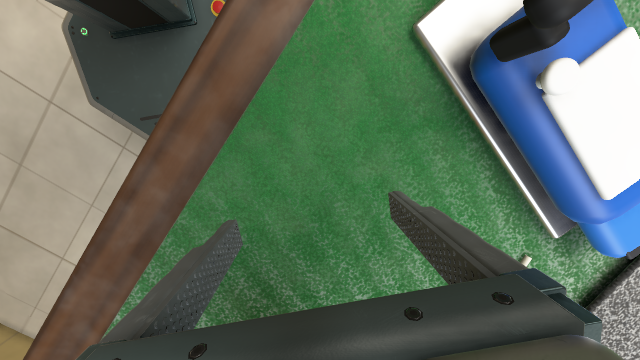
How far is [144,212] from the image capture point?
0.299 meters

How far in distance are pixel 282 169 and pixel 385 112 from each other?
0.447ft

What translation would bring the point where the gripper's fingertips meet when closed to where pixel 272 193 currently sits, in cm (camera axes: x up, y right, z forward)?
(1.7, -5.3, 8.6)

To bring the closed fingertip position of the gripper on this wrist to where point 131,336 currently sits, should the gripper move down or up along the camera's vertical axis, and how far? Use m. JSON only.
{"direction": "down", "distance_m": 0.025}

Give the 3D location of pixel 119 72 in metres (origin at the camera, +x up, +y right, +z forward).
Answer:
(0.329, -0.613, 0.737)

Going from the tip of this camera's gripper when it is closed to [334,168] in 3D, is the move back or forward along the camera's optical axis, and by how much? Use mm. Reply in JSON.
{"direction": "forward", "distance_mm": 82}

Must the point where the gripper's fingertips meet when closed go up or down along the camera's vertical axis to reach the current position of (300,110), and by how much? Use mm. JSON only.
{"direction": "up", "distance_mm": 111}

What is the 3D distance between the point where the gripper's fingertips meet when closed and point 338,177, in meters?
0.096

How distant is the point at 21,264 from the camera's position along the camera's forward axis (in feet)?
3.730

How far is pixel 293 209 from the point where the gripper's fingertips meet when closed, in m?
0.096

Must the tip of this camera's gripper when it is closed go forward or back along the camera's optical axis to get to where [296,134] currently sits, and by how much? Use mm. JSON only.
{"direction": "forward", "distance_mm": 72}

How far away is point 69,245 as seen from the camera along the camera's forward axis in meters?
1.125

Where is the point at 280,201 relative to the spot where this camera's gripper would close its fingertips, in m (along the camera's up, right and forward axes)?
(0.007, -0.044, 0.089)

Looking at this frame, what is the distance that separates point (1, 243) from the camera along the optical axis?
1.112 metres

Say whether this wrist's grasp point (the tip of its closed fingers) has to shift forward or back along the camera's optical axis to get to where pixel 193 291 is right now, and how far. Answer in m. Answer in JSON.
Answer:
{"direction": "back", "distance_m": 0.079}

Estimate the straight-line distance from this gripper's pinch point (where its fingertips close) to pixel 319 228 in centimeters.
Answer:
10.2

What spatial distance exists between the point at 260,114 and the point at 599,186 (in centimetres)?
34.5

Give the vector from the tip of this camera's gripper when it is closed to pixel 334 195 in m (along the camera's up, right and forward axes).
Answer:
(0.014, 0.022, 0.089)

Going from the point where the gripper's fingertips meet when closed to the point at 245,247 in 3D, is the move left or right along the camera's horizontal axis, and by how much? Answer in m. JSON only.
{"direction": "left", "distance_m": 0.090}

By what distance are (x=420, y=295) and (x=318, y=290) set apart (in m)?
0.278
